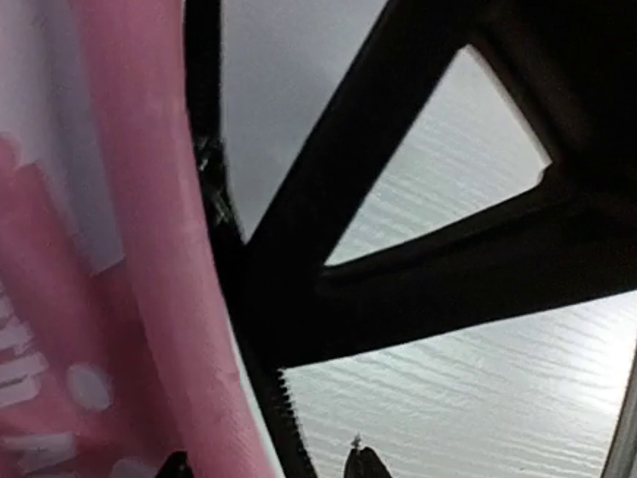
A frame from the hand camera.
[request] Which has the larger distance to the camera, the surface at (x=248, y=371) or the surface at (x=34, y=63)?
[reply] surface at (x=34, y=63)
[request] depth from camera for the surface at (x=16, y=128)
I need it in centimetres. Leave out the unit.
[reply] 10.5
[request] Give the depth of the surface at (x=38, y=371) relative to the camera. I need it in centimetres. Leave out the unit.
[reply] 10.7
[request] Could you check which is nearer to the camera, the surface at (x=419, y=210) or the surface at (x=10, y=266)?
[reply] surface at (x=10, y=266)
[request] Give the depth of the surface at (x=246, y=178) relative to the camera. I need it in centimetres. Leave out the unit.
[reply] 15.7
